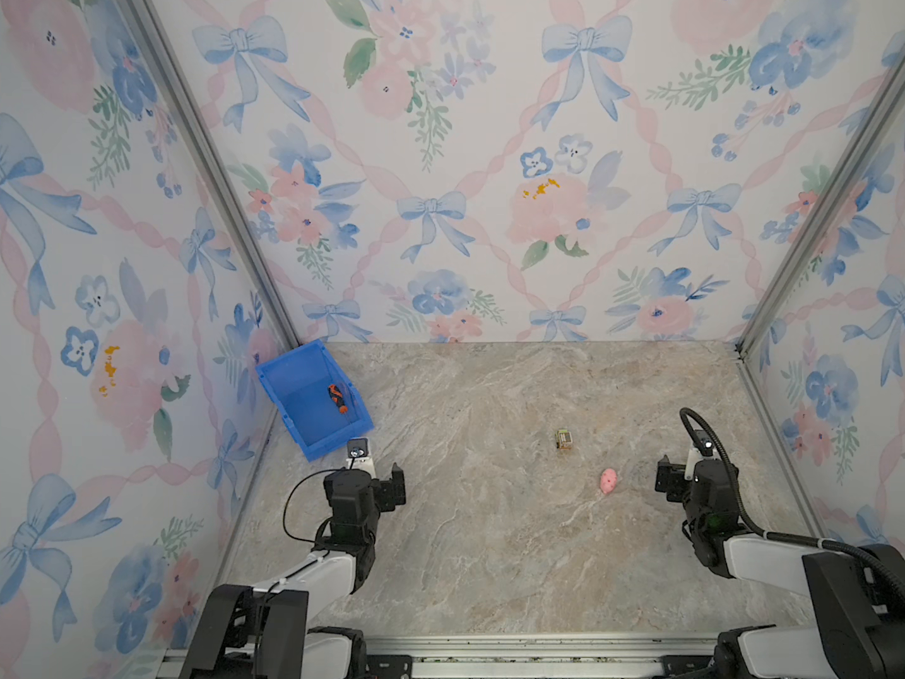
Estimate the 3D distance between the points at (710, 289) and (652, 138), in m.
0.407
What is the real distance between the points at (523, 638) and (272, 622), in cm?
50.3
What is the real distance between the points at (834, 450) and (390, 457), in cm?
91.1
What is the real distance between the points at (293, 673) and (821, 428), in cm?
104.4
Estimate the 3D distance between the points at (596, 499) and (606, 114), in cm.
72.4
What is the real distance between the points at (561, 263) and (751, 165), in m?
0.405
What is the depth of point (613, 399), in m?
1.120
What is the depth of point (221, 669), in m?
0.431
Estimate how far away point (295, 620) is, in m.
0.446
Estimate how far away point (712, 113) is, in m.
0.833
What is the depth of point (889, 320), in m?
0.816
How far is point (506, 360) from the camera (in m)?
1.203
